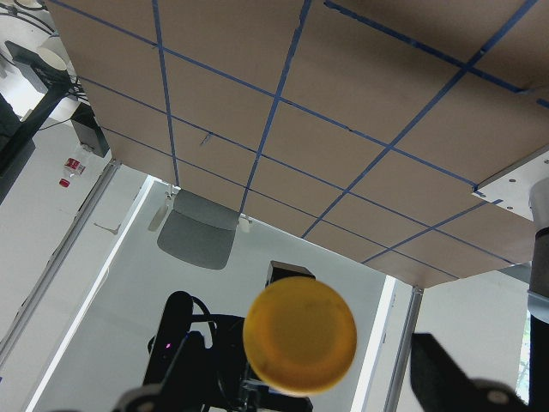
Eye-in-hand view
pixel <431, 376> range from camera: 5.1 in.
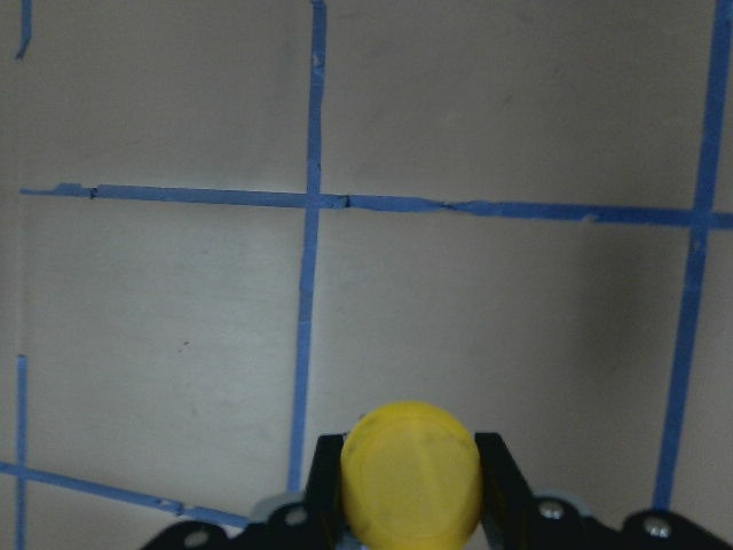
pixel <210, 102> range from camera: 14.9 in.
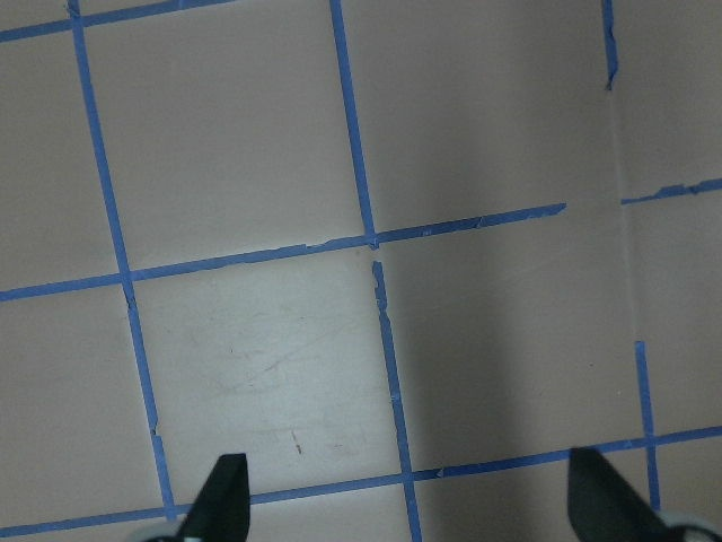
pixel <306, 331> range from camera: 20.1 in.
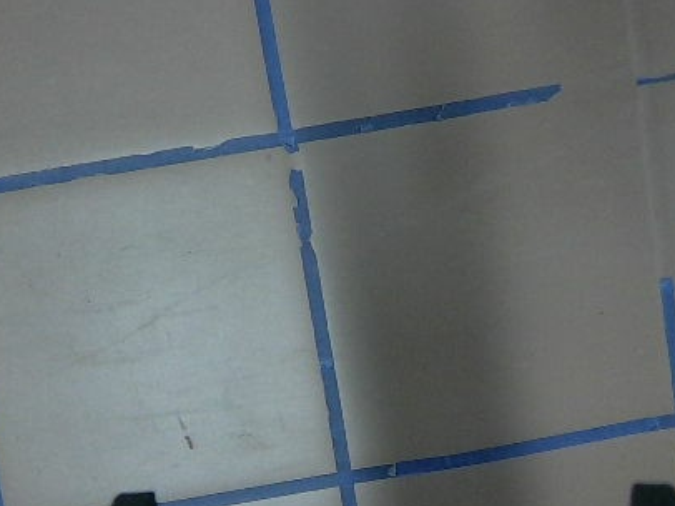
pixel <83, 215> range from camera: 20.3 in.
